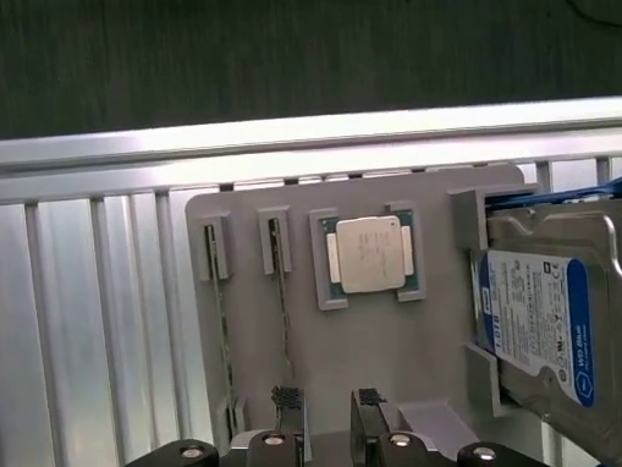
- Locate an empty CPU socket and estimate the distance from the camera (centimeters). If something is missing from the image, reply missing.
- missing
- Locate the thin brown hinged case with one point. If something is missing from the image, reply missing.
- missing
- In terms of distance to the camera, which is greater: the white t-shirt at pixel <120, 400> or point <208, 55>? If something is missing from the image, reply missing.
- missing
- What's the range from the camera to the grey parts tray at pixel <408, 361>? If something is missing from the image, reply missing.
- 29.4 cm
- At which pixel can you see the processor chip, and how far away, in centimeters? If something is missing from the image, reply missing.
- <368, 257>, 27.9 cm
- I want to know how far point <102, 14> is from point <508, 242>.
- 115.7 cm
